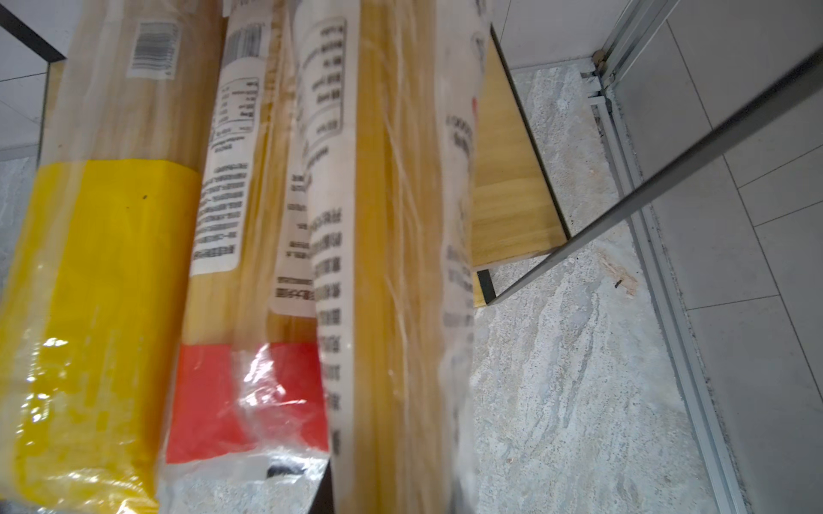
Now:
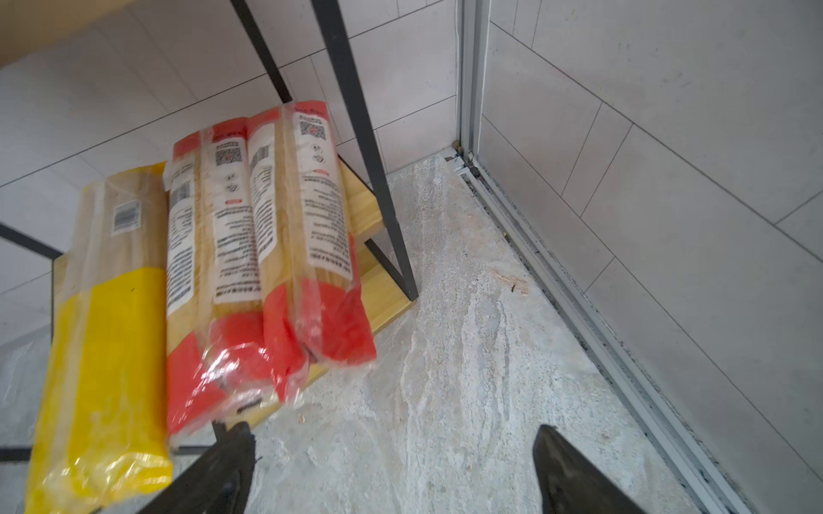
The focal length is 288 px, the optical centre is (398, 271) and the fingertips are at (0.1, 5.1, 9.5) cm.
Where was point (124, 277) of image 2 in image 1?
[135, 165]
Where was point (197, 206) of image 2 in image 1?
[269, 83]
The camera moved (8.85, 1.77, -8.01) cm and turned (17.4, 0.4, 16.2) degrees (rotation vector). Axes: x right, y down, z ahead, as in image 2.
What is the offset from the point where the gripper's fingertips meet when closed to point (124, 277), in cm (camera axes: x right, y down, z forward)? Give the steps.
In image 1: (135, 165)
Lens distortion: small, but non-square pixels can throw off triangulation
Depth by eye ≈ 23.4 cm
Right of the camera ≈ -22.3 cm
Down from the camera ≈ 0.3 cm
From the fingertips = (right, down, depth) - fingertips = (-22.3, 0.3, 23.4) - (0.1, 5.1, 9.5) = (-22.4, -4.8, 13.9) cm
Between the fingers? no
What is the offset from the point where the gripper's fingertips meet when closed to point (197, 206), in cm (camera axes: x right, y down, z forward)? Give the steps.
In image 1: (269, 83)
Lens distortion: small
Corrected for the turn = (269, 83) rotated by (-17.4, -0.4, -16.2) degrees = (251, 225)
Parallax in x = 251 - 197 = 54 px
Pixels from centre = 251 - 398 = -147 px
Depth = (focal length * move right - pixels from centre * move ahead) / parallax = (288 * 8.85 - (-147) * (-8.01)) / 54 = (2548.8 - 1177.47) / 54 = 1371.33 / 54 = 25.4 cm
Right of the camera ≈ -17.7 cm
Down from the camera ≈ -5.4 cm
From the fingertips = (right, down, depth) - fingertips = (-17.7, -5.4, 25.4) - (0.1, 5.1, 9.5) = (-17.8, -10.5, 15.9) cm
Between the fingers? no
